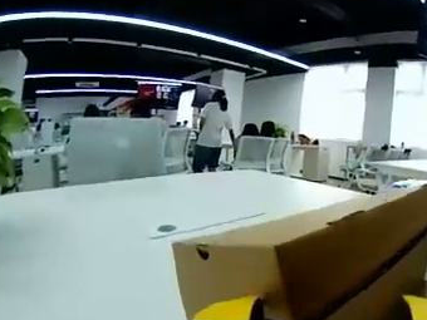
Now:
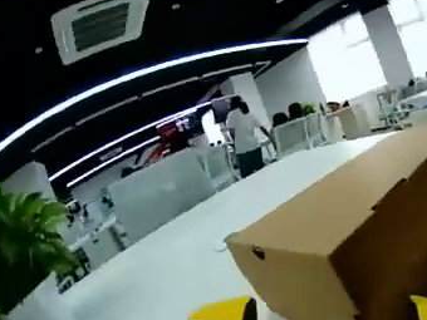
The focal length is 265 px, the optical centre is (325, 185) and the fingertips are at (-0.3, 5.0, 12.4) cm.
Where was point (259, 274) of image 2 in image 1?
[193, 274]
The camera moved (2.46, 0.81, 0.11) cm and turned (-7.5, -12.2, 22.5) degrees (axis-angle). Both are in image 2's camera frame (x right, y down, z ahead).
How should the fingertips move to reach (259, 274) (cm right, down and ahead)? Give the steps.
In image 1: (193, 274)
Lens distortion: too large to triangulate
Depth ~ 20.6 cm
Right of the camera ~ -5.5 cm
Down from the camera ~ 7.4 cm
Offset = (right, down, depth) - fingertips = (-5.5, 7.4, 20.6) - (-0.3, 5.0, 12.4) = (-5.2, 2.4, 8.2) cm
Is that point where the fingertips would close? no
